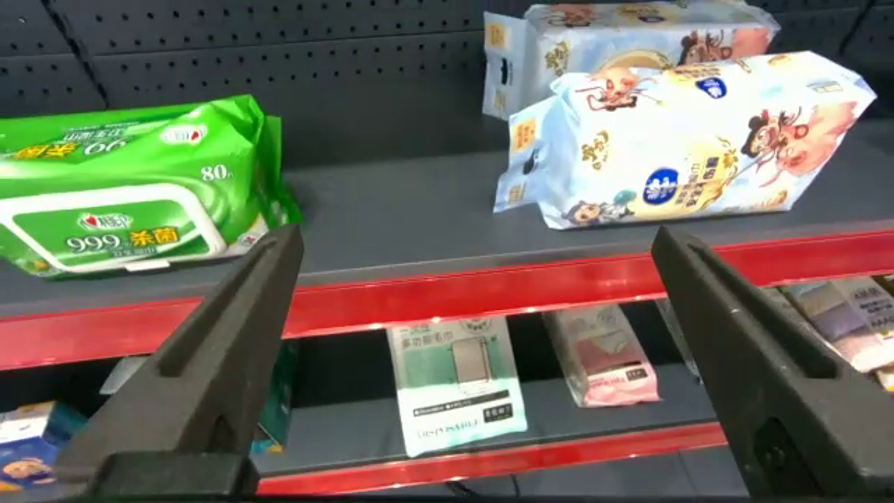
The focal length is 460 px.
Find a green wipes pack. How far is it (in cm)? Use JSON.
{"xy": [134, 189], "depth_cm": 27.6}
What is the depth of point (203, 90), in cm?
50.4
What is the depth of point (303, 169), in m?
0.421
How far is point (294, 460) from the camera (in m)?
0.617
